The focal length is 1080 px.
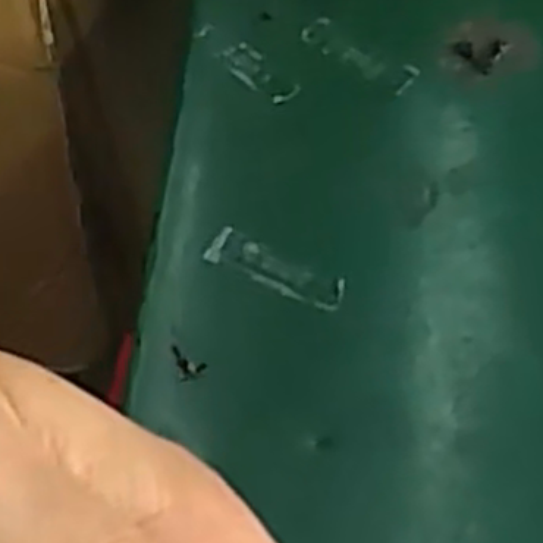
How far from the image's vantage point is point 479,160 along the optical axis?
281 millimetres

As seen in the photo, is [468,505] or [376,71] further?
[376,71]

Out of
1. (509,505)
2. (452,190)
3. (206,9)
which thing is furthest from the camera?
(206,9)

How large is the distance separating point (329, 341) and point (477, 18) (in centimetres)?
10.5

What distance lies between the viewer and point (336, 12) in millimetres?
308

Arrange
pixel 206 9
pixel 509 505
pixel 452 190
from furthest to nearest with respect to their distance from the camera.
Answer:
pixel 206 9 → pixel 452 190 → pixel 509 505

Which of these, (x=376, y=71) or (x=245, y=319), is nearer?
(x=245, y=319)

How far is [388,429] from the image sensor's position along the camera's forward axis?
0.250 metres

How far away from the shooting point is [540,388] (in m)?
0.255

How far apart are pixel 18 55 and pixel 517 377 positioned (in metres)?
0.180

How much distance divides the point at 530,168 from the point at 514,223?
1.7 cm

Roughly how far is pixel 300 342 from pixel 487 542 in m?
0.060

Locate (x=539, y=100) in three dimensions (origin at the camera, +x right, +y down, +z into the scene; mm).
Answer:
(71, -45, 288)

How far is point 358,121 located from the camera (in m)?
0.291

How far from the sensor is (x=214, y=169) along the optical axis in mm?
283

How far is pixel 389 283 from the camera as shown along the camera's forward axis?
268mm

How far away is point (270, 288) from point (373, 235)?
0.097 feet

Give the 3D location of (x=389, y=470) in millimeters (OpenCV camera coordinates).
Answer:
(26, 43, 247)

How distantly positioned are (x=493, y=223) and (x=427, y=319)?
1.25 inches

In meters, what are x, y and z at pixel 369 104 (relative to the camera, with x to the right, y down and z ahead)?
(0.027, -0.045, 0.293)

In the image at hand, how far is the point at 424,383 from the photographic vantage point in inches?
10.03

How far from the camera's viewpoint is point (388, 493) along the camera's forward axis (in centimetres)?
24.5
